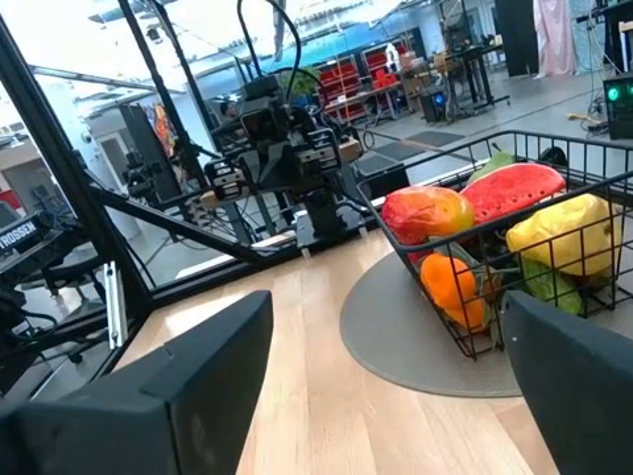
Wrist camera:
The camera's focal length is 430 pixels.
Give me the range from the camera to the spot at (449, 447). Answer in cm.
28.3 cm
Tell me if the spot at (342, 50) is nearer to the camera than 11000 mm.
yep
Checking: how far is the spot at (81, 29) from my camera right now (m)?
3.986 m
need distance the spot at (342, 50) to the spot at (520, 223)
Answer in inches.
196.4 in
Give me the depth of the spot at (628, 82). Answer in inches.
128.3 in
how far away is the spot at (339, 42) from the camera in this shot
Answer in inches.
191.7 in
